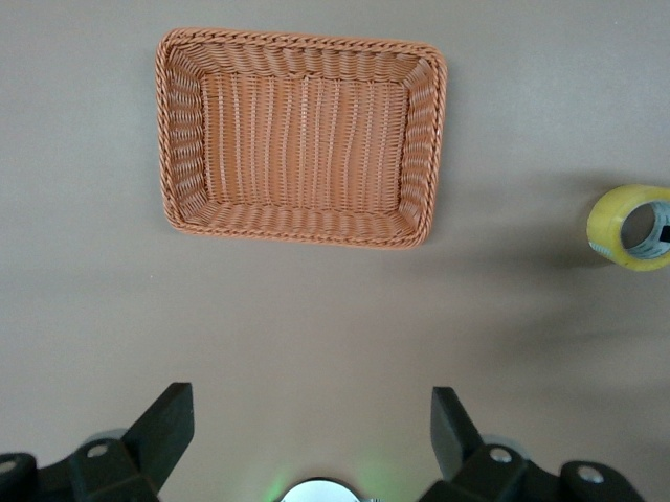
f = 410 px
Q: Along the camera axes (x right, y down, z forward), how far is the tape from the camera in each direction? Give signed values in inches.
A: [14.3, -2.1, 20.9]
